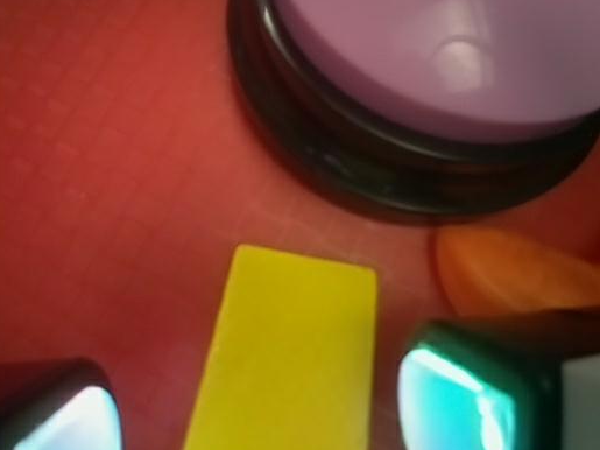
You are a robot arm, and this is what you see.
Q: Relative to the camera, is the spot at (230, 127) nearer than the spot at (449, 142)? (Y/N)
A: N
Q: Length of the straight line joining the spot at (230, 127) and the spot at (268, 315) in millimetres?
A: 43 mm
Q: Where along the depth axis is the spot at (507, 281), counting from the camera in millimetres?
A: 77 mm
Q: So how far away from us is the spot at (268, 315) in this picture in millimetres?
A: 70 mm
